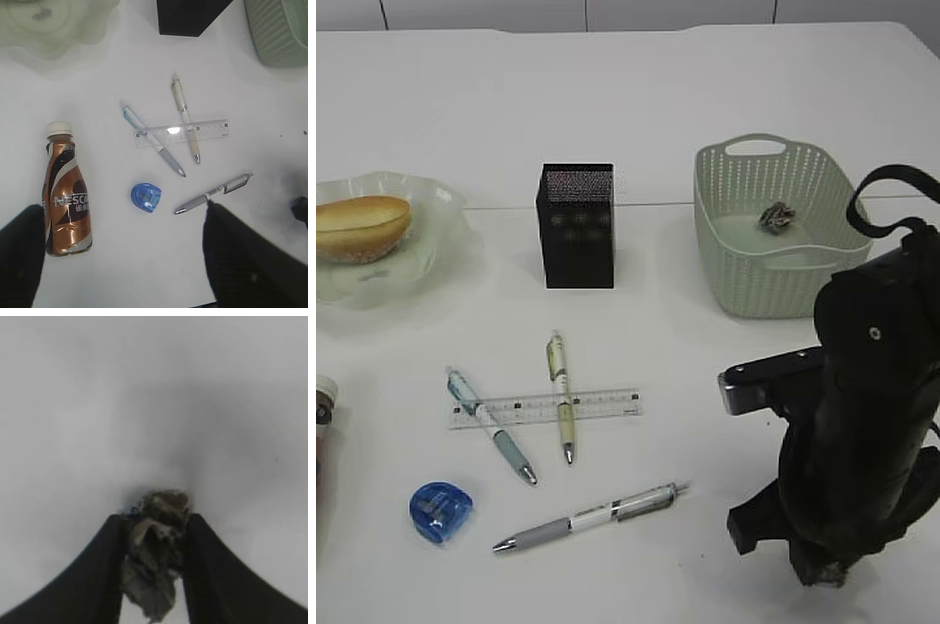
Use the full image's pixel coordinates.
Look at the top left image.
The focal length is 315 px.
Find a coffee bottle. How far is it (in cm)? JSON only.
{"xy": [66, 193], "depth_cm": 37.7}
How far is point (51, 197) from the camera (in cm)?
37.8
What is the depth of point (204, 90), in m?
0.516
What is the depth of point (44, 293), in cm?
40.3
